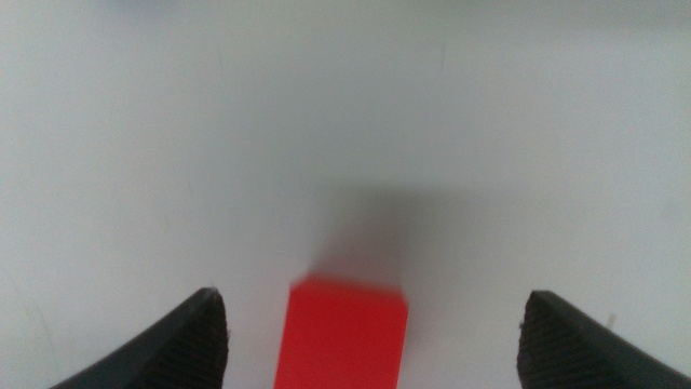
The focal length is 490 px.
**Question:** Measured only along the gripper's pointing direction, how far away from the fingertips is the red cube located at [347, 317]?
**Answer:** ~3.0 inches.

